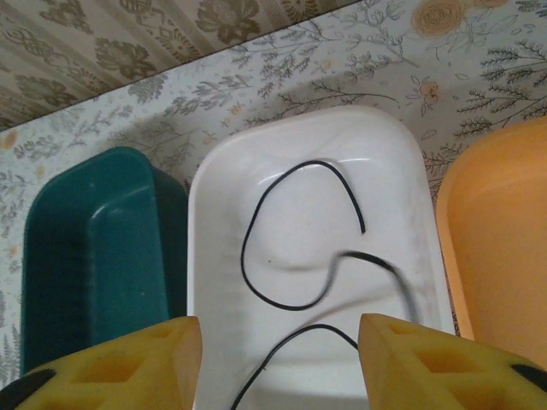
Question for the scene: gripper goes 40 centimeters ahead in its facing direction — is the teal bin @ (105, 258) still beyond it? No.
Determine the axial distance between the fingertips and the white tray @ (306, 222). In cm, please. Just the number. 17.4
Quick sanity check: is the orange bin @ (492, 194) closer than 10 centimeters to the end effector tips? No.
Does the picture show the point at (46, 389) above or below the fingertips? Below.
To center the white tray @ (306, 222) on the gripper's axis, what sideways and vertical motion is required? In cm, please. right 2.5, down 5.8
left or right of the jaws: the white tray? right
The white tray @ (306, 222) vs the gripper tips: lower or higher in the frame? Higher.
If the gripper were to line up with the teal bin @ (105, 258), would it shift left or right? left
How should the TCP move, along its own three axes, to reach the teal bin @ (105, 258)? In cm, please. left 18.2, down 13.1, forward 23.0
